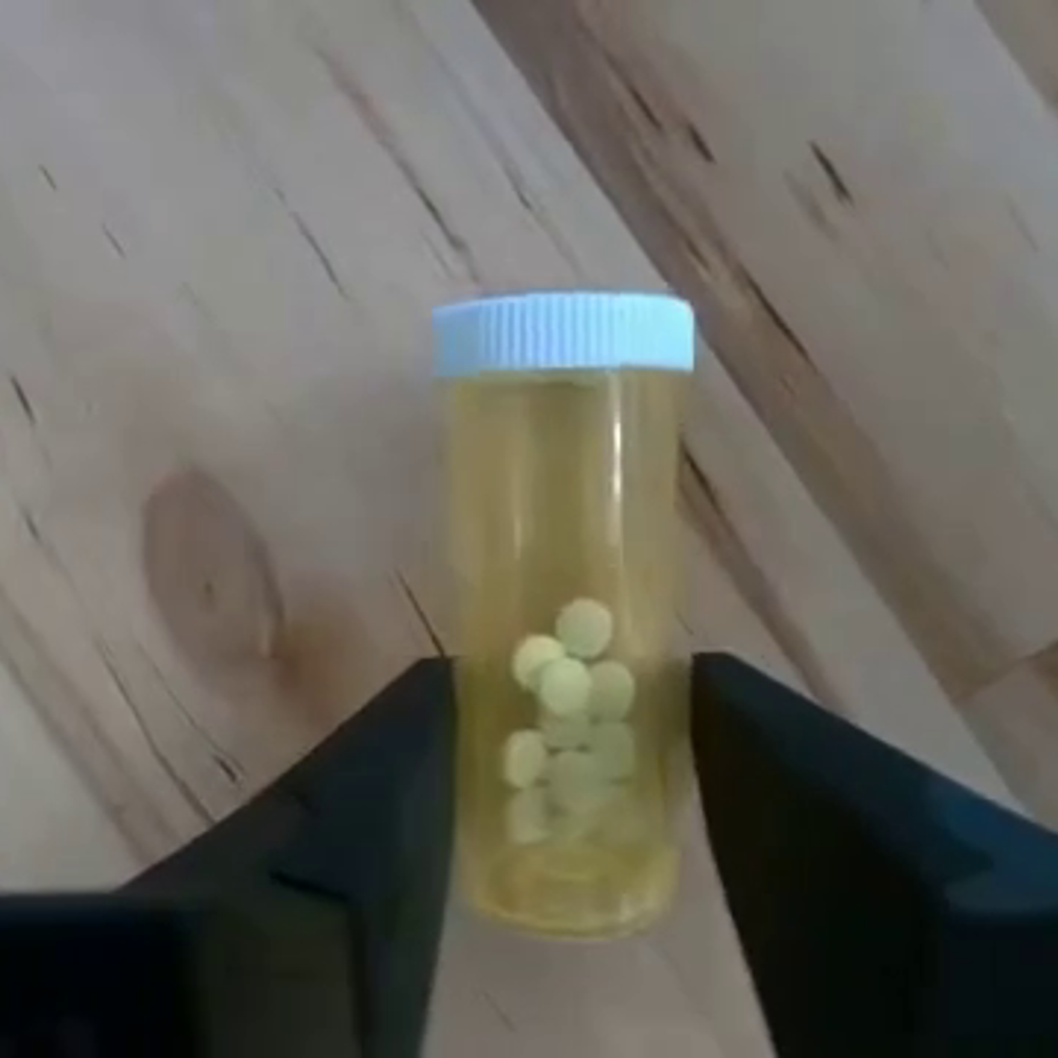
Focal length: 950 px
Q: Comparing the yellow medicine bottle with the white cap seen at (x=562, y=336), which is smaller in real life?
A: white cap
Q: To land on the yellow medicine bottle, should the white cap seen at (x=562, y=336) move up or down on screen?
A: down
